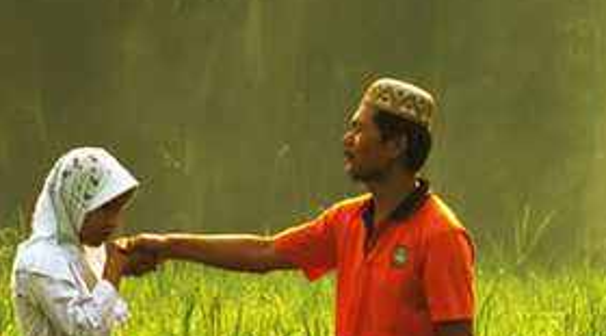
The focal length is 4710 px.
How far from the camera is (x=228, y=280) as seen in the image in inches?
1043

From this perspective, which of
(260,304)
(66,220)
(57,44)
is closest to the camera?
(66,220)

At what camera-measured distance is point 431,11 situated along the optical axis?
38446mm

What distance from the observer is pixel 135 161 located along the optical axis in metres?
39.2

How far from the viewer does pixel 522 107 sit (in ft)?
133

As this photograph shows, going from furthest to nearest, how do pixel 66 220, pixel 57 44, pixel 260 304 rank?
pixel 57 44
pixel 260 304
pixel 66 220

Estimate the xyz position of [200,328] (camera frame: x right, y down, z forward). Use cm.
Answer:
(-40, 62, 1824)

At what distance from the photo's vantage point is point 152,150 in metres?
39.3

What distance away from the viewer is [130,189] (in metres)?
11.8

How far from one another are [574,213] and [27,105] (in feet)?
23.6

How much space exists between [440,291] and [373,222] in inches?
25.0

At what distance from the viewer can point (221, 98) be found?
125ft

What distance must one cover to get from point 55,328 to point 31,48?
24.4 metres

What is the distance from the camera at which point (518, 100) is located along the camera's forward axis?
40339mm

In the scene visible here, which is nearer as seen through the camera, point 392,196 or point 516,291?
point 392,196

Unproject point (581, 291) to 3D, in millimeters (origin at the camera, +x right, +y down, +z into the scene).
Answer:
(1342, 595, 22804)

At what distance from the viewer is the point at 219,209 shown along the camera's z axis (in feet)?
129

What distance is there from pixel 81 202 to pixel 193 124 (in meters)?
26.3

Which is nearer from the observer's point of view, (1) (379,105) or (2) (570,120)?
(1) (379,105)

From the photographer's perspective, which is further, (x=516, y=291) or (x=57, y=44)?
(x=57, y=44)

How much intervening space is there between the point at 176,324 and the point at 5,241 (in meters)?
9.15

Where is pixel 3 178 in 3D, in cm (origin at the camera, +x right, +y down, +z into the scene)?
(-236, 9, 3709)

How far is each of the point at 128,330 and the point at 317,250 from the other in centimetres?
685
